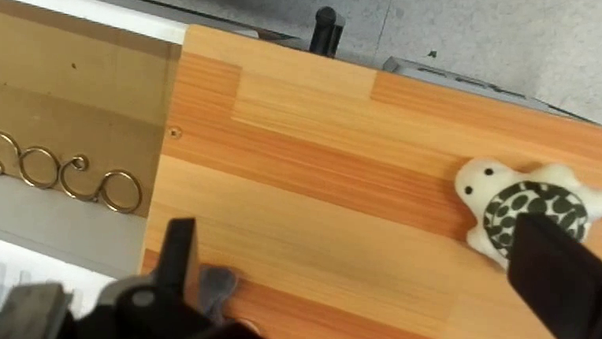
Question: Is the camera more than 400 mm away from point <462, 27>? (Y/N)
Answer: Y.

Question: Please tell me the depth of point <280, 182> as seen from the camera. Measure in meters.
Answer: 0.332 m.

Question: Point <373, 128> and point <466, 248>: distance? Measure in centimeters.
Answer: 8.5 cm.

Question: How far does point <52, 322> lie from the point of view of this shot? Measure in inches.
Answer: 4.0 in.

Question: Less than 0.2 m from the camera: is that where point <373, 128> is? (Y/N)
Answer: N.

